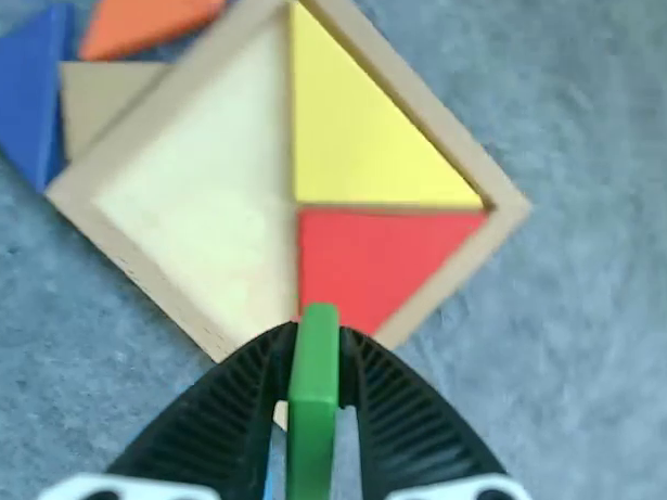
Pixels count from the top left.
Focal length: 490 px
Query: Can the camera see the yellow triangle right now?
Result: yes
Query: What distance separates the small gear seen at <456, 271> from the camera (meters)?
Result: small gear not found
